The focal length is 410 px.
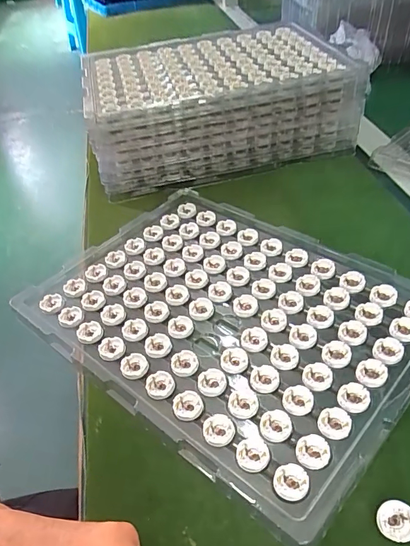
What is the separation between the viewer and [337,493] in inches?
9.64

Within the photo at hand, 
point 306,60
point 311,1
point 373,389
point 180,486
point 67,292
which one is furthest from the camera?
point 311,1

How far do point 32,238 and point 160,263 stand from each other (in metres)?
1.478

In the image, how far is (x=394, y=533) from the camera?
0.226 m

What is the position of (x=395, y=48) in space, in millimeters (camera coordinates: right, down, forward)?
(372, -428, 858)

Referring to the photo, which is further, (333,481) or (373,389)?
(373,389)

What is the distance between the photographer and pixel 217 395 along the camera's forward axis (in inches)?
12.30

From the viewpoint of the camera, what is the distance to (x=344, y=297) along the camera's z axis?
37.2 centimetres

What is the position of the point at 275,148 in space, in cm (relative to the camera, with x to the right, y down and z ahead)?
(9.4, -16.1, 57.0)

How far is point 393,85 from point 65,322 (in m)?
0.852

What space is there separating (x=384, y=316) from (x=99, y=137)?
1.264ft

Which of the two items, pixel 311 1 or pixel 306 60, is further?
pixel 311 1

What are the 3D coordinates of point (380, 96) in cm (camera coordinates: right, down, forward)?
(36.3, -35.4, 89.3)

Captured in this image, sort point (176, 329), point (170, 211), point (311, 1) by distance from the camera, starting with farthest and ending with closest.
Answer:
point (311, 1)
point (170, 211)
point (176, 329)

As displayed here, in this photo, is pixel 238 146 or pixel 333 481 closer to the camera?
pixel 333 481

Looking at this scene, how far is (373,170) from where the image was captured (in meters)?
0.551

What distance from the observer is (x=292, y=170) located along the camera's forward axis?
0.574m

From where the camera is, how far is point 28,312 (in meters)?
0.401

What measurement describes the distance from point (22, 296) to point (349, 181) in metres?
0.417

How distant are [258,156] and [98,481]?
1.476 feet

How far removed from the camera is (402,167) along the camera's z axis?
1.750ft

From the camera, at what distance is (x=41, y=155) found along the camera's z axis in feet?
8.210

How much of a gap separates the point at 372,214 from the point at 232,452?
34.4 centimetres
